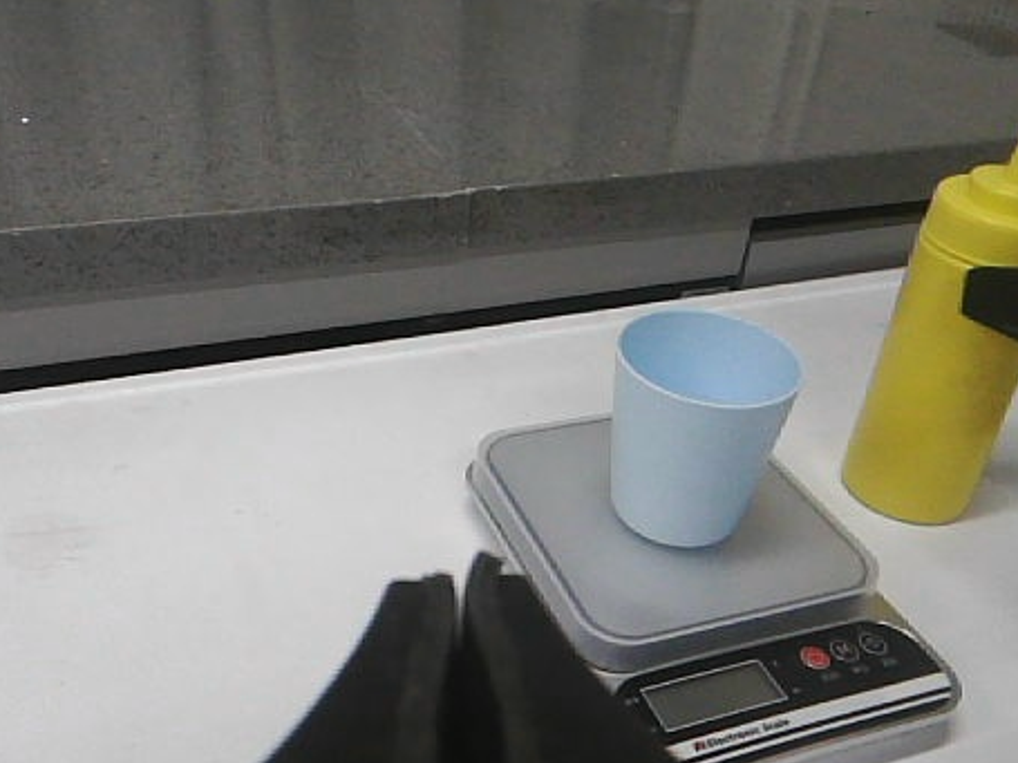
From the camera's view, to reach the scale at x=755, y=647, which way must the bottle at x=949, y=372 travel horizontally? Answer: Left
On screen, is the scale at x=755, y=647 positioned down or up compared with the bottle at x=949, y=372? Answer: Down
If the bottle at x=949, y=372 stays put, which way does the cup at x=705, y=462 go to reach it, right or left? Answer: Right
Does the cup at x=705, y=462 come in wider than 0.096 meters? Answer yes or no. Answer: No
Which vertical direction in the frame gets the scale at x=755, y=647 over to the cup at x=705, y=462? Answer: Up
